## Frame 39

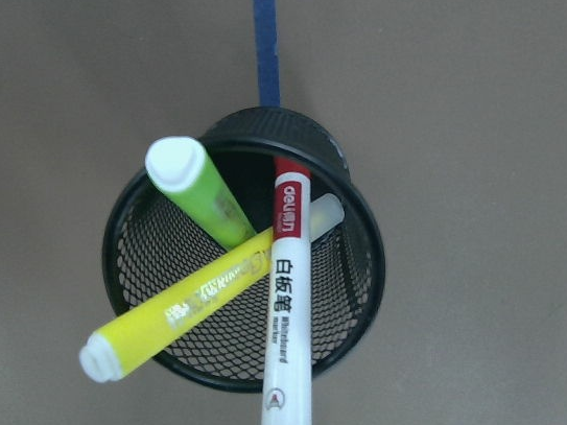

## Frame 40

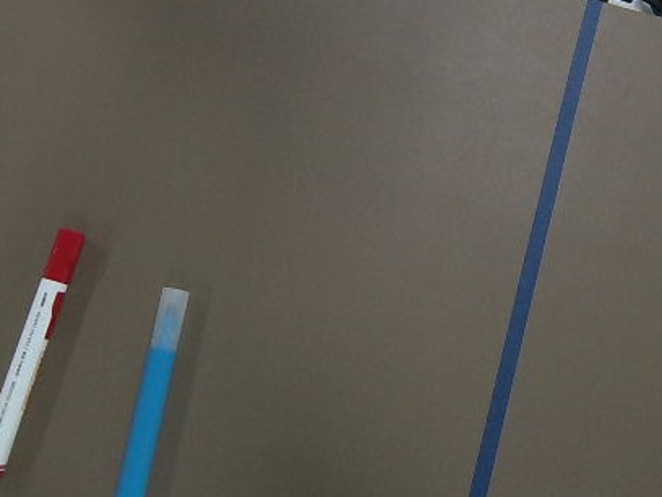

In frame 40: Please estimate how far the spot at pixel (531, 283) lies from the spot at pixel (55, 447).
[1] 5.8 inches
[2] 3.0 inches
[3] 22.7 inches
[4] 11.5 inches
4
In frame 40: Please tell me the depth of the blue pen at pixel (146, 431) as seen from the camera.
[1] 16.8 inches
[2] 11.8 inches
1
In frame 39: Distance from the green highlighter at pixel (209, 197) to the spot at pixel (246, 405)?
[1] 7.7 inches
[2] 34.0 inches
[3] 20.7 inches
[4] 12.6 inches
1
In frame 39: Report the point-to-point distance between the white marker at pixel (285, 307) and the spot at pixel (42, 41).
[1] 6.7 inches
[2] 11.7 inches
1
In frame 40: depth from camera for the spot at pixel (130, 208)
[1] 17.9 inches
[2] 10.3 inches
1
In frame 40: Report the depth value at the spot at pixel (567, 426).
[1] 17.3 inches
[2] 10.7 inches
1
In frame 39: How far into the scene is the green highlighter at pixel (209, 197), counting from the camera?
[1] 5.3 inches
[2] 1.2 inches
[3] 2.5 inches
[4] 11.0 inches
1
